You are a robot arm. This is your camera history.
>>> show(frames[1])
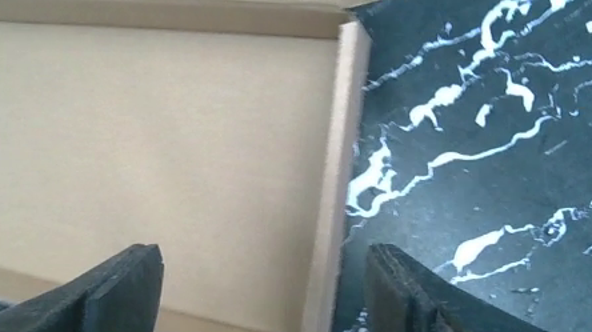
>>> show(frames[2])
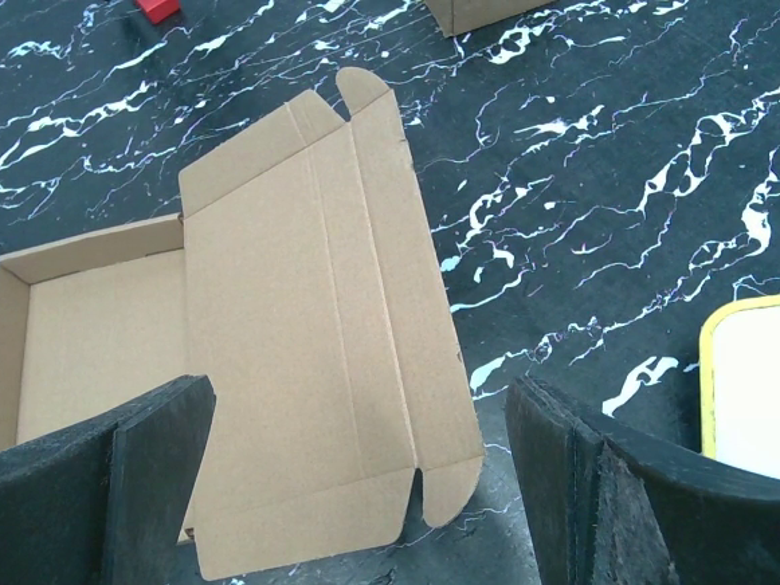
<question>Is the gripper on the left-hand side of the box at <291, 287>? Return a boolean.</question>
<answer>false</answer>
